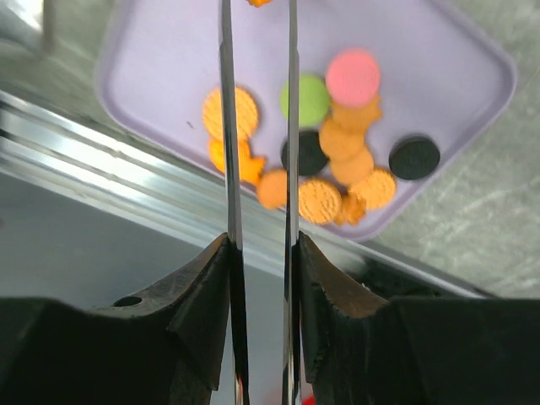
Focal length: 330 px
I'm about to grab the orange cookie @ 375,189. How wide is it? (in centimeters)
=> 3.6 centimeters
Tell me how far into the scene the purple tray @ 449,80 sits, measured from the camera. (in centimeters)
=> 28.1 centimeters
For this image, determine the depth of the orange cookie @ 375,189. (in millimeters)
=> 329 millimeters
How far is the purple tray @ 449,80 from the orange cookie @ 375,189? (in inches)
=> 4.5 inches
